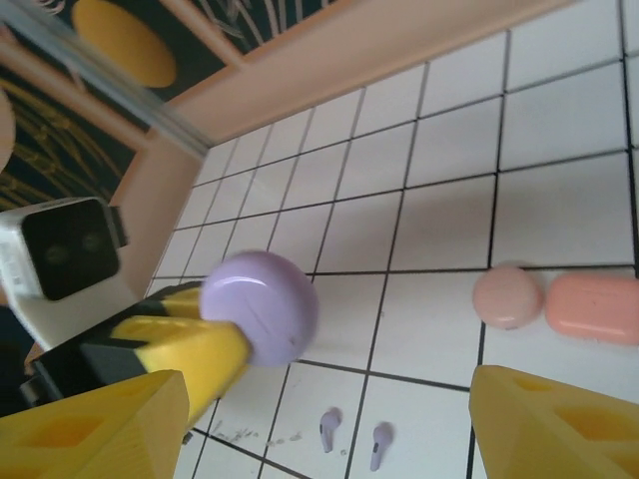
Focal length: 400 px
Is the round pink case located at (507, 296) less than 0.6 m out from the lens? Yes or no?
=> Yes
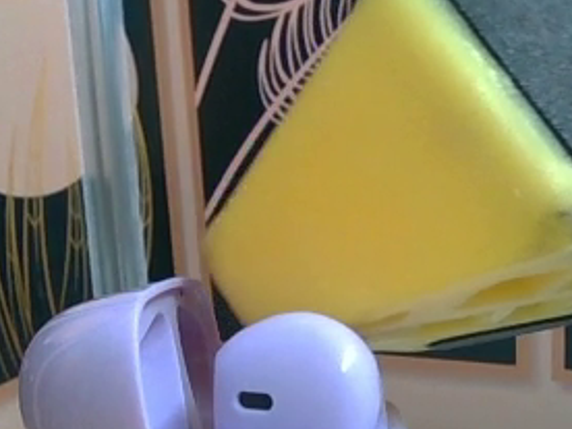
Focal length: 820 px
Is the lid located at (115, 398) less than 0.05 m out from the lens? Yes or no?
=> No
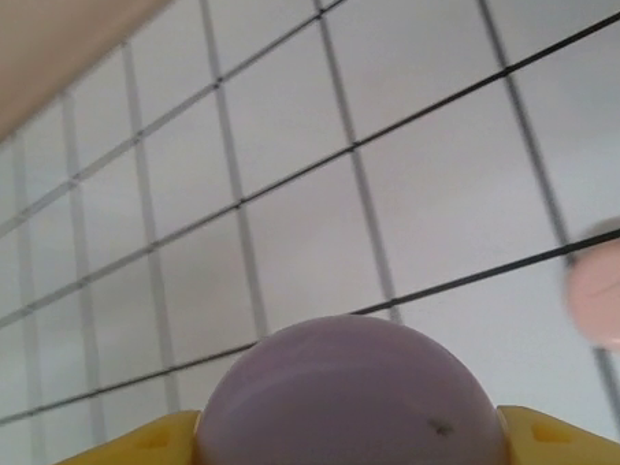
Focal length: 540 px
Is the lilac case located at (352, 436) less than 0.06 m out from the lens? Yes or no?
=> No
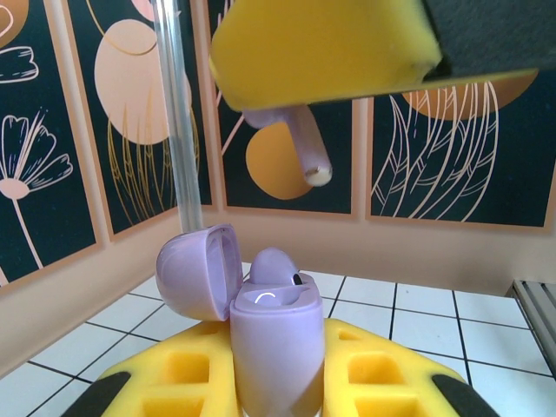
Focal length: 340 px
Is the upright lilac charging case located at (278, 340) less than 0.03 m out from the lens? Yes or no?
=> No
